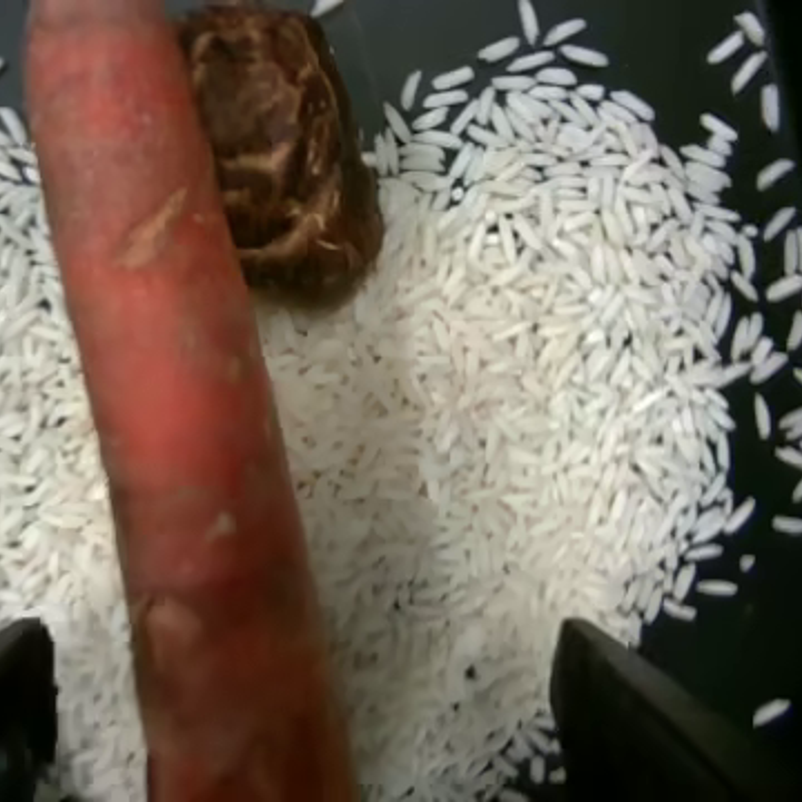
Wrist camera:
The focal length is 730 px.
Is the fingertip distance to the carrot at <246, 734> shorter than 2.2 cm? Yes
